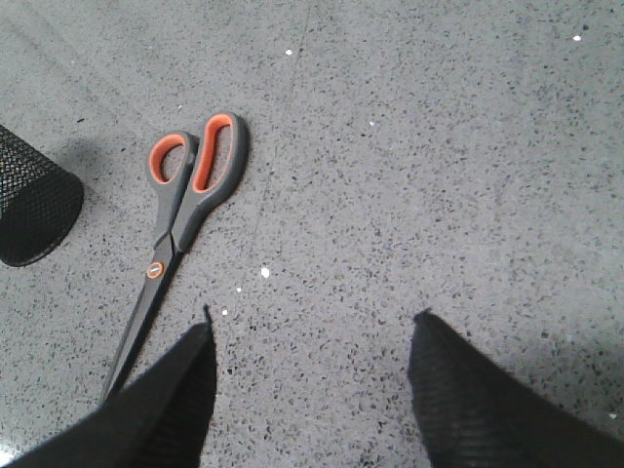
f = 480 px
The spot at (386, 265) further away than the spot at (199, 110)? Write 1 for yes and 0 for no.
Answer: 0
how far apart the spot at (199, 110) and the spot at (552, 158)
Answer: ~9.7 in
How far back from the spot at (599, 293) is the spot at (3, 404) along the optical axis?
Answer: ~3.7 in
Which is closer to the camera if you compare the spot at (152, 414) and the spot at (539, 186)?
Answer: The spot at (152, 414)
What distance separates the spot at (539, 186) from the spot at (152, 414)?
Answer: ~8.5 in
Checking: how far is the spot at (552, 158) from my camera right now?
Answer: ~9.5 in
